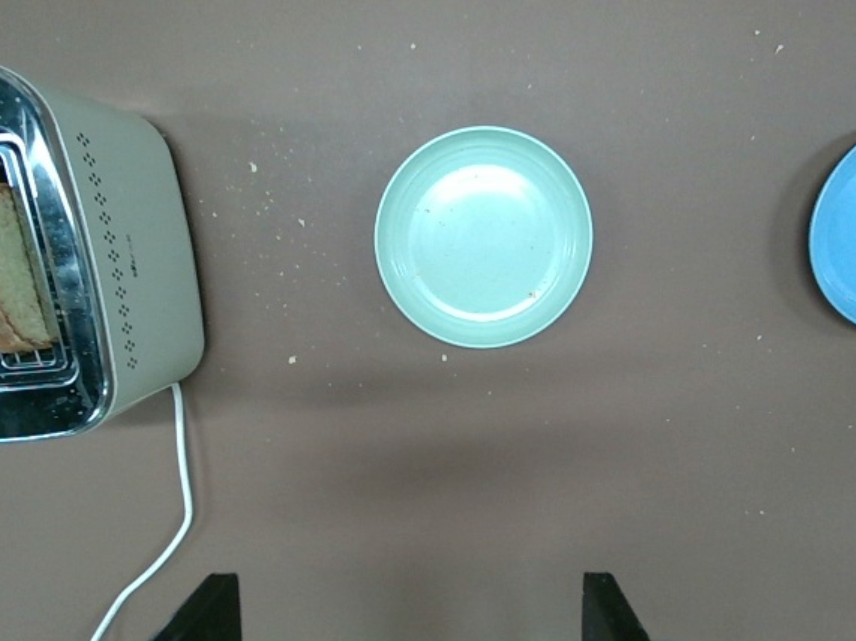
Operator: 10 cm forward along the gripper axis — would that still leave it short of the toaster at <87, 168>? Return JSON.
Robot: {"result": true}
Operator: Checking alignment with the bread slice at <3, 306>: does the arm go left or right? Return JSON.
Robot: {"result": "left"}
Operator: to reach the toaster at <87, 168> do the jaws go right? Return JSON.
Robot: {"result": false}
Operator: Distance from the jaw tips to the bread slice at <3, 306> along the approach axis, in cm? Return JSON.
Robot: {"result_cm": 19.5}
